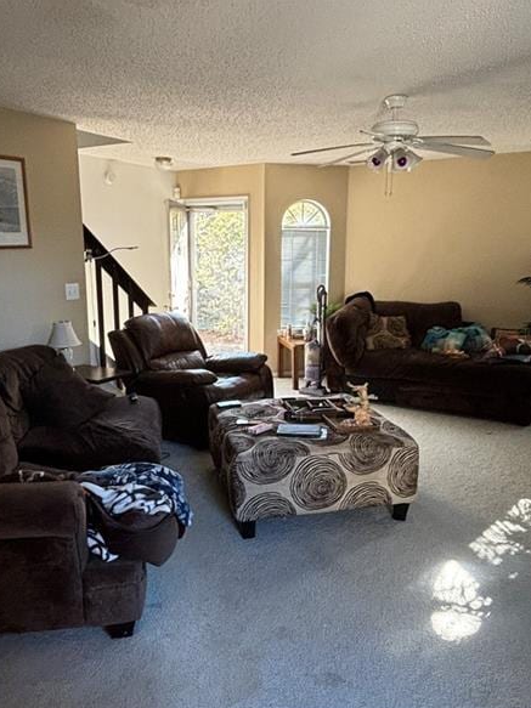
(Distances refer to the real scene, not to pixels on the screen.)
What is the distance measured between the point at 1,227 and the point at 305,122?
2.23 m

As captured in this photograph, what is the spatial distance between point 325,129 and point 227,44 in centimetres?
184

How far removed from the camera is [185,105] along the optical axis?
10.7 ft

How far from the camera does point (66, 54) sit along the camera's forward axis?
240 cm

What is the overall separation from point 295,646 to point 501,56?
2790 millimetres

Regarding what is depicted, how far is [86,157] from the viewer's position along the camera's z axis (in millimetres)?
5068

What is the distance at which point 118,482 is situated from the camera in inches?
83.7

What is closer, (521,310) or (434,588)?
(434,588)

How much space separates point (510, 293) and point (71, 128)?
450cm

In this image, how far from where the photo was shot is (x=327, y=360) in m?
5.39

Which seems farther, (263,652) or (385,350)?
(385,350)

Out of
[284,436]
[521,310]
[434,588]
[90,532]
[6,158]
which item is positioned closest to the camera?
[90,532]

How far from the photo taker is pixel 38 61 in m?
2.50

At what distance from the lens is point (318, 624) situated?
210 centimetres

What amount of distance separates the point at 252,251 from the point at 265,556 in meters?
4.10

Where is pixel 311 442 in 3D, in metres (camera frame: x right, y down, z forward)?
(0.25, 0.49, 2.79)

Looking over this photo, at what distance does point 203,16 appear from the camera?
79.2 inches

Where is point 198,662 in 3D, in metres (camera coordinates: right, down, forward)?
(-0.25, 1.16, 1.90)

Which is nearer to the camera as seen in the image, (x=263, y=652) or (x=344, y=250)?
(x=263, y=652)

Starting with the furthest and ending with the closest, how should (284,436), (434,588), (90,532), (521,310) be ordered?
(521,310), (284,436), (434,588), (90,532)

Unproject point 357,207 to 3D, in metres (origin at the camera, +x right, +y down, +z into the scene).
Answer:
(1.09, -1.73, 6.11)

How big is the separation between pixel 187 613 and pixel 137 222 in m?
4.66

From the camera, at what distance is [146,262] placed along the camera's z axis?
605cm
